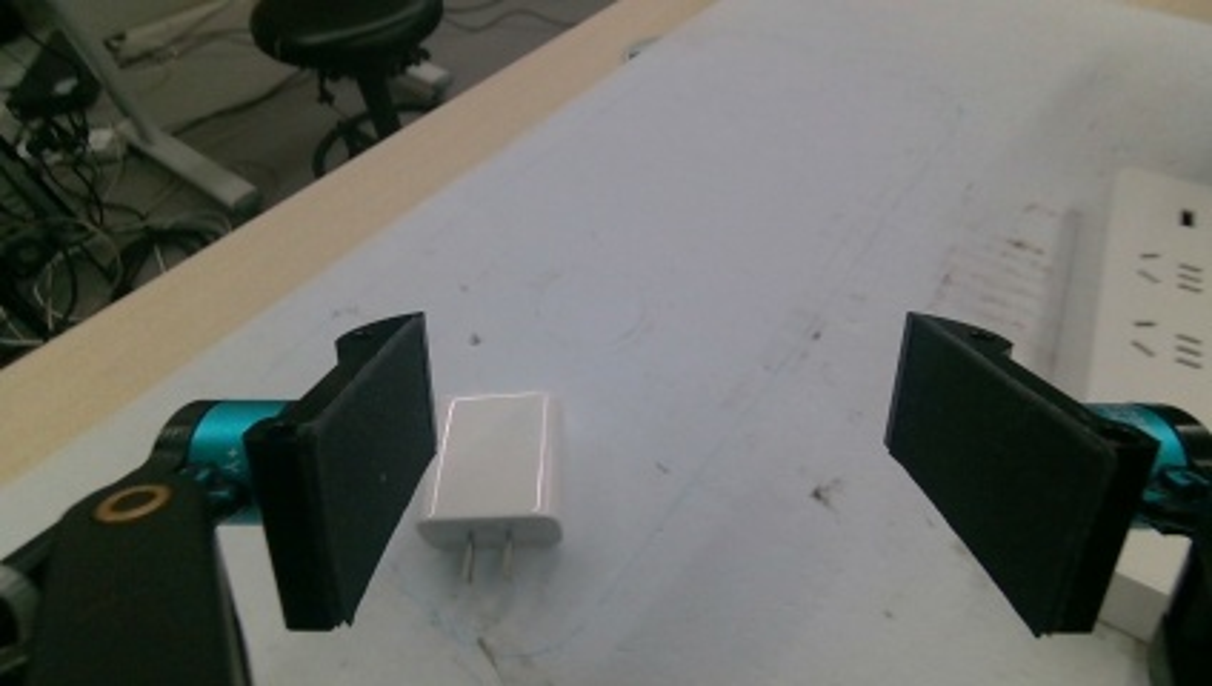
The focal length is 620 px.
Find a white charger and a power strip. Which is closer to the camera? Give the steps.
White charger: pixel (490, 498), depth ≈ 19.9 cm
Power strip: pixel (1141, 355), depth ≈ 22.5 cm
Comparison: 19.9 < 22.5
Closer to the camera: white charger
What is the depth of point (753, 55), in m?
0.42
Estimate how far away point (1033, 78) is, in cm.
39.5
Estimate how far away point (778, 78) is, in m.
0.40
